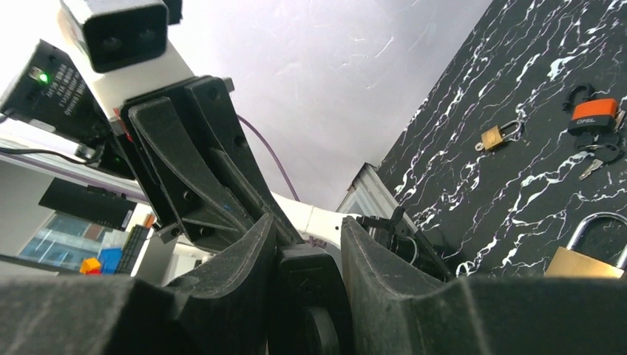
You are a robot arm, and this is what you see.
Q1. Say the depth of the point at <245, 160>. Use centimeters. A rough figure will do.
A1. about 20 cm

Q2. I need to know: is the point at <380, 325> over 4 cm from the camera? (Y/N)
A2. Y

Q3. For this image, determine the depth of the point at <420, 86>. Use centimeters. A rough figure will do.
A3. about 78 cm

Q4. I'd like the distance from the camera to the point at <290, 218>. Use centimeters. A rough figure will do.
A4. about 54 cm

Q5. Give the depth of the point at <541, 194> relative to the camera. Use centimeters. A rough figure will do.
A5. about 45 cm

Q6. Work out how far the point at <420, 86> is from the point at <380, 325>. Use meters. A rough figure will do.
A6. about 0.79 m

